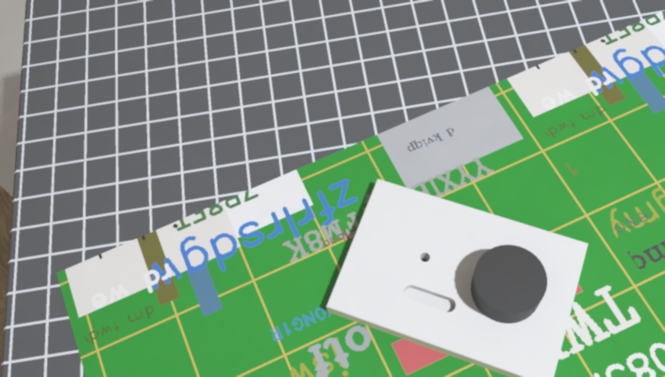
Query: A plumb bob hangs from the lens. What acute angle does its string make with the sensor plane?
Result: 63 degrees
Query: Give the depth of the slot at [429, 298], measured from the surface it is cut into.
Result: 0.2 inches
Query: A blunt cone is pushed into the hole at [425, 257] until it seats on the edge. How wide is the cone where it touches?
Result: 0.2 inches
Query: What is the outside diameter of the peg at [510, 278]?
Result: 1.4 inches
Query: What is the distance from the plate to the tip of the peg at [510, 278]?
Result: 0.7 inches
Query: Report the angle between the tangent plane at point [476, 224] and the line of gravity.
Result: 90 degrees
